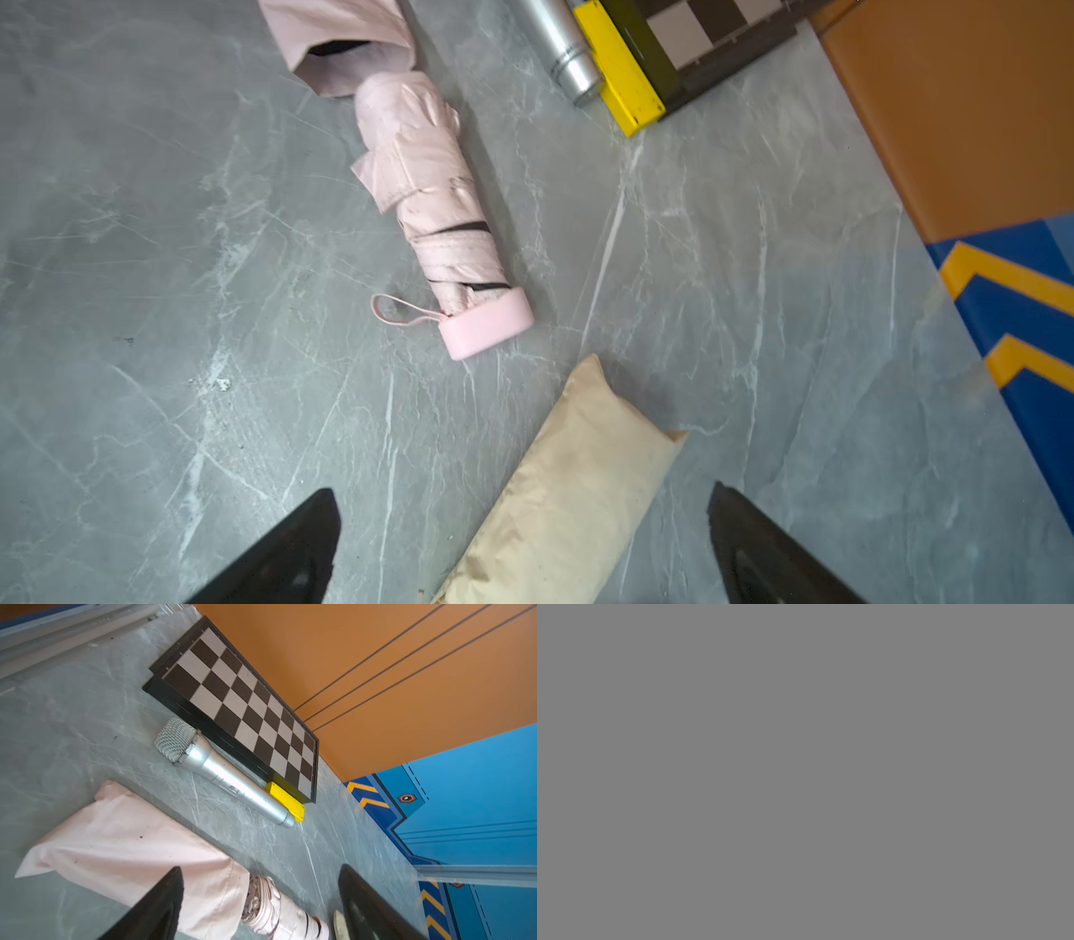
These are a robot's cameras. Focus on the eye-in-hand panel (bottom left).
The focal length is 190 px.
> How far apart sideways are the gripper tips and the pink sleeve at x=131, y=851, and in what direction in m? A rough figure will do. Use a full sentence.
I need to move sideways to line up with the pink sleeve at x=131, y=851, and the move is 0.12 metres to the left.
> if the hand moves 0.11 metres straight ahead, does it still fall short of the pink sleeve at x=131, y=851
nope
